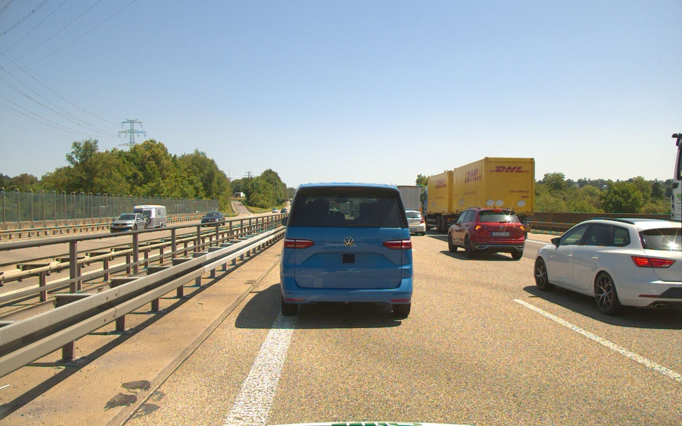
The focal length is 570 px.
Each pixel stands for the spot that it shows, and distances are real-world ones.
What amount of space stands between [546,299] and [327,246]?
15.1ft

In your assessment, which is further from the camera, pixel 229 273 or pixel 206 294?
pixel 229 273

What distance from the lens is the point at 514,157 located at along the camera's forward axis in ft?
93.8

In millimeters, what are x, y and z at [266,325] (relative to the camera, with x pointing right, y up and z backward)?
(-1058, -1464, -7604)

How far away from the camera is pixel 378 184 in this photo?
786 centimetres

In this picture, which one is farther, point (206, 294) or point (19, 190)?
point (19, 190)

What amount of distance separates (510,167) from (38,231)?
119ft

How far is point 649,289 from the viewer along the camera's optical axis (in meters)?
7.97

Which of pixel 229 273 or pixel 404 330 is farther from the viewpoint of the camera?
pixel 229 273

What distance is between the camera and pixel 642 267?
26.7ft

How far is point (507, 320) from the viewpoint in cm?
807

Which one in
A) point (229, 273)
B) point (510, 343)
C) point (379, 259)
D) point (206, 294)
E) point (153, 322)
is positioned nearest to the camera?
point (510, 343)

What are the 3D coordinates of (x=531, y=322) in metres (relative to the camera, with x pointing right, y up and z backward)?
(2.56, -1.49, -7.97)

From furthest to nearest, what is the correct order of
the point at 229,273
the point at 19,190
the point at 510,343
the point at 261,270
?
the point at 19,190 → the point at 261,270 → the point at 229,273 → the point at 510,343

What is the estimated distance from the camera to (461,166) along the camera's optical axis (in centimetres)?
3369

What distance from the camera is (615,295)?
343 inches

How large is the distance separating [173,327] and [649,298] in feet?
21.0

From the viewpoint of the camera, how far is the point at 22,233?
42.6m

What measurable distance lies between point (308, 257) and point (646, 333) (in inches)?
176

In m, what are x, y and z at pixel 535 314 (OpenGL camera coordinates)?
(2.82, -1.50, -8.58)

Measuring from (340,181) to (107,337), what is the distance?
12.0ft

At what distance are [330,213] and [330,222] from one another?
0.11m

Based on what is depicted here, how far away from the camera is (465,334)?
7220 mm
